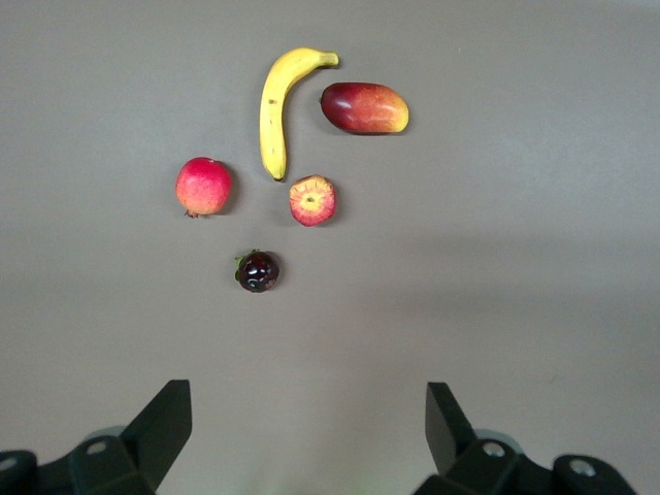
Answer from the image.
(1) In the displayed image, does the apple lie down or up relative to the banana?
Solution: Down.
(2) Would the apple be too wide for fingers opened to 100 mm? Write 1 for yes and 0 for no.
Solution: 0
